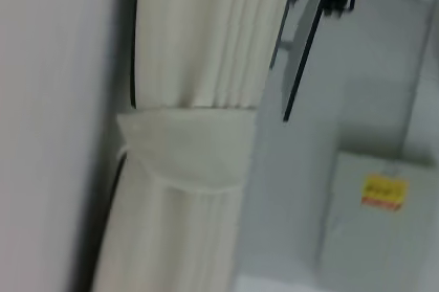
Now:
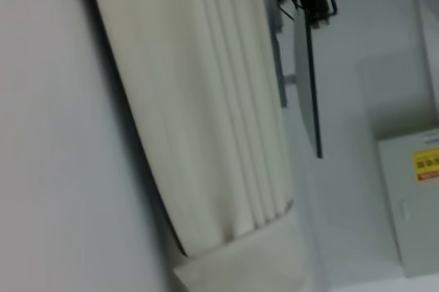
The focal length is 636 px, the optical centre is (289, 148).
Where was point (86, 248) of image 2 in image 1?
[52, 25]
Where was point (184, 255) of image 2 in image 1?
[133, 106]
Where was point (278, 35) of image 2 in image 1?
[290, 4]
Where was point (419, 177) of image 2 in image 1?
[364, 199]
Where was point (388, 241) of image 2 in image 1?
[310, 249]
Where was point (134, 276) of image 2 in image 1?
[82, 92]
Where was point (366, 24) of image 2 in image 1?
[372, 40]
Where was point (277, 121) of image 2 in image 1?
[273, 19]
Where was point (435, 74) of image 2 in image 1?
[415, 112]
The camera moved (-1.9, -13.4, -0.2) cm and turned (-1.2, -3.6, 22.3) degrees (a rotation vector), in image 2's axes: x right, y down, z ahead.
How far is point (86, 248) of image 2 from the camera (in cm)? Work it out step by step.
In image 1: (52, 25)
Lens distortion: small
Without the rotation = (52, 25) rotated by (1.2, 3.6, -22.3) degrees = (64, 104)
Parallax in y = 104 − 248 = -144 px
Pixels from centre = 104 − 148 = -44 px
Depth = (focal length × move down − pixels from centre × move ahead) ÷ parallax = (636 × (-13.4) − (-44) × (-0.2)) ÷ (-144) = (-8522.4 − 8.8) ÷ (-144) = -8531.2 ÷ (-144) = 59.2 cm
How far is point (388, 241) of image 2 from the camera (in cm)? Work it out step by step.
In image 1: (310, 249)
Lens distortion: small
Without the rotation = (310, 249) rotated by (1.2, 3.6, -22.3) degrees = (383, 213)
Parallax in y = 213 − 241 = -28 px
Pixels from centre = 213 − 148 = 65 px
Depth = (focal length × move down − pixels from centre × move ahead) ÷ parallax = (636 × (-13.4) − 65 × (-0.2)) ÷ (-28) = (-8522.4 − (-13)) ÷ (-28) = -8509.4 ÷ (-28) = 303.9 cm
